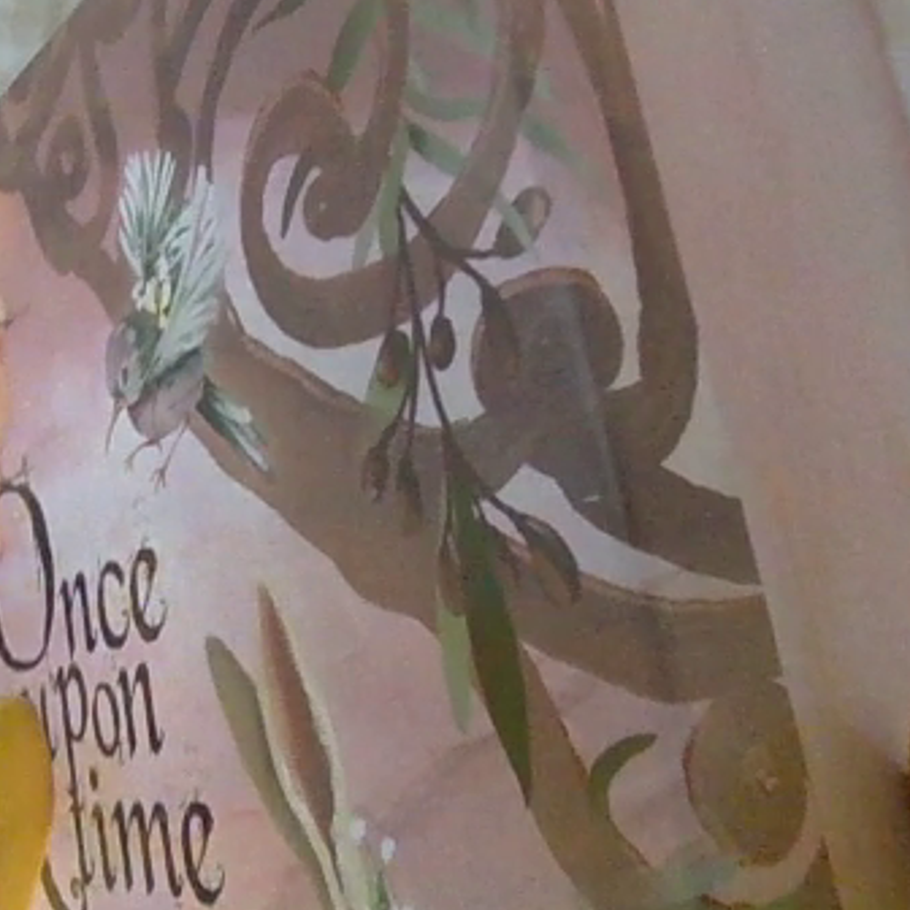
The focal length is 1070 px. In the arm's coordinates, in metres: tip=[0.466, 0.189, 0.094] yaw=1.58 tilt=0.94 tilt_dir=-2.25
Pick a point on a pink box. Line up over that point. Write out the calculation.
Pink box: pixel (418, 388)
Going straight down, the gripper lands at: (470, 749)
Error right in the image ≈ -0.002 m
Error up in the image ≈ 0.031 m
Image right, in the arm's axes = (cos(yaw), sin(yaw)) = (cos(1.58), sin(1.58)) = (-0.009, 1.000)
Image up, in the arm's axes = (-sin(yaw), cos(yaw)) = (-1.000, -0.009)
Move = error right * image right + error up * image up = -0.002 * (-0.009, 1.000) + 0.031 * (-1.000, -0.009) = (-0.031, -0.002) m
New position = tip + move = (0.466, 0.189) + (-0.031, -0.002) = (0.435, 0.187) m
Distance to move = sqrt((-0.031)^2 + (-0.002)^2) = 0.031 m
Already lined up (within 0.02 m)? 0.031 >= 0.02, so no
